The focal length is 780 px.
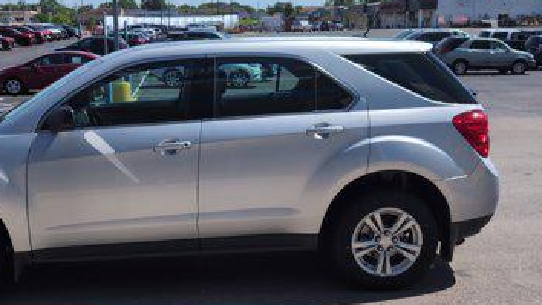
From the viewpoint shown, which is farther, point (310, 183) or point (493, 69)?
point (493, 69)

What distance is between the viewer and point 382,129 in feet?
17.5

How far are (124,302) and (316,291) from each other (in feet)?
4.41

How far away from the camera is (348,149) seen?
17.3ft

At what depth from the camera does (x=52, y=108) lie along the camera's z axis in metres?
5.10

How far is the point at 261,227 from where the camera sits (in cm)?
527

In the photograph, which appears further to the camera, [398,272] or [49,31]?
[49,31]

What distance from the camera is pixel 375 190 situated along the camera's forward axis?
17.6ft

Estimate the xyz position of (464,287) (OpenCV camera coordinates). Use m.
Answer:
(1.39, 0.97, 5.64)

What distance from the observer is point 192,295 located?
541cm

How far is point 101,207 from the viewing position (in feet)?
16.6

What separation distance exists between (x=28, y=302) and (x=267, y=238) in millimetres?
1712

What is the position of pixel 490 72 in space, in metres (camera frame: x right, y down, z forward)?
(9.43, -3.41, 34.20)

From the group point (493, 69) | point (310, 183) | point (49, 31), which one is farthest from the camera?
point (49, 31)

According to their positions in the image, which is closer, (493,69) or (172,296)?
(172,296)

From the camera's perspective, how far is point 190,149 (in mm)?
5106

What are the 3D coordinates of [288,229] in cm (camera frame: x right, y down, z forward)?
(12, 52, 531)

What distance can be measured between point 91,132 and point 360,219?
1.91 meters

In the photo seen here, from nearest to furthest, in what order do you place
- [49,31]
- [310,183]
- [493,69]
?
[310,183] < [493,69] < [49,31]

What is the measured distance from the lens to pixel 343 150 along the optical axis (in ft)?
17.3

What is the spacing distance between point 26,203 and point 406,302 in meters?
2.63

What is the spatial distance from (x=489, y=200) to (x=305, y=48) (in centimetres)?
168

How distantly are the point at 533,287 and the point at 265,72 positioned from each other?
245cm
